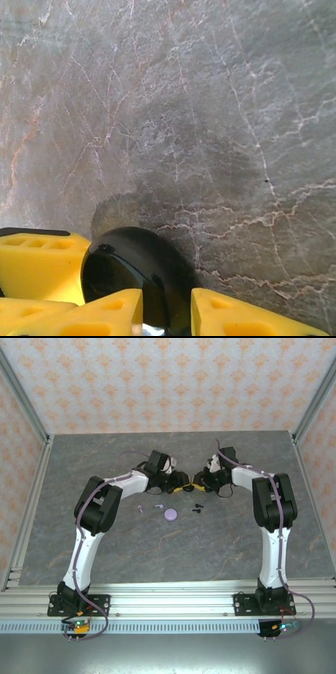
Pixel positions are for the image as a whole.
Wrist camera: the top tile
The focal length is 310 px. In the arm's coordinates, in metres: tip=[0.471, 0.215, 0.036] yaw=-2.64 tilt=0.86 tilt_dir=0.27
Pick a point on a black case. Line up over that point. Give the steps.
Black case: pixel (128, 260)
Where the gripper would land: (168, 302)
Offset right in the image ~ -0.013 m
Offset up in the image ~ 0.010 m
Image right, in the arm's axes = (cos(yaw), sin(yaw)) = (cos(-2.64), sin(-2.64)) = (-0.877, -0.481)
Image up, in the arm's axes = (-sin(yaw), cos(yaw)) = (0.481, -0.877)
Move = offset right * image right + offset up * image up = -0.013 * (-0.877, -0.481) + 0.010 * (0.481, -0.877) = (0.016, -0.003) m
New position = tip + move = (0.471, 0.215) + (0.016, -0.003) = (0.487, 0.212) m
Distance to move = sqrt(0.016**2 + (-0.003)**2) = 0.016 m
Lined up before moving (within 0.02 m)? 0.016 < 0.02, so yes
